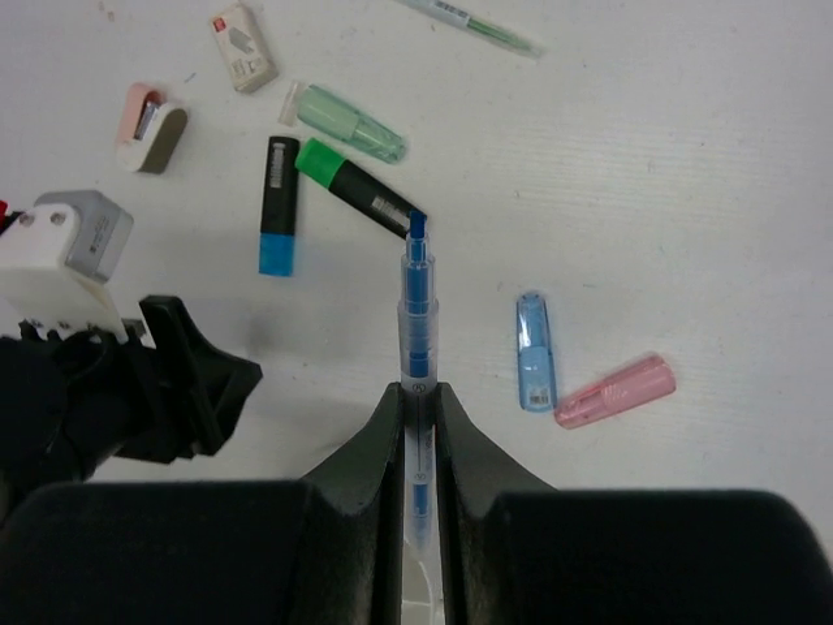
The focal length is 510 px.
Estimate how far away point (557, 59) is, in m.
0.34
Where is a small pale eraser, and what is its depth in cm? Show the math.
Pixel: (236, 31)
Endpoints: (222, 57), (262, 40)
Size in the image = √((262 − 222)² + (57 − 40)²) = 43 px
Actual size ≈ 3.2 cm
Depth = focal length × actual size ÷ size in the image = 510 × 3.2 ÷ 43 = 38.0 cm
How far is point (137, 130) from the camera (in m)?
0.39
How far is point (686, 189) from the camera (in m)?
0.34
